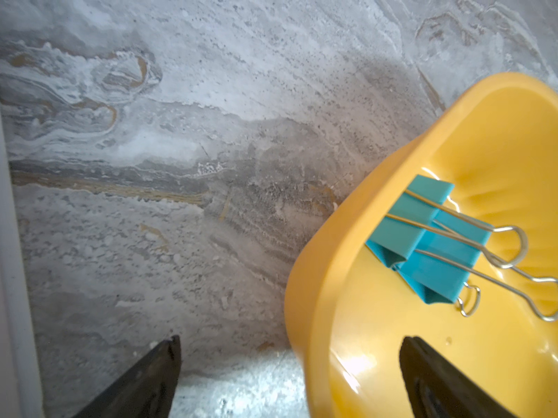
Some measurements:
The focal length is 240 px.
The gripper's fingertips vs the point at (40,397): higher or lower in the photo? higher
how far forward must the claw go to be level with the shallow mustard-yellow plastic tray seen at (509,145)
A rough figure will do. 2 inches
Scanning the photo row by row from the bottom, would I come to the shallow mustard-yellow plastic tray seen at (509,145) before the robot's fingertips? no
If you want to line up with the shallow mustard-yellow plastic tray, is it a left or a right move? right
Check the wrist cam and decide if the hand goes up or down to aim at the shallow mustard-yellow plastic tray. up
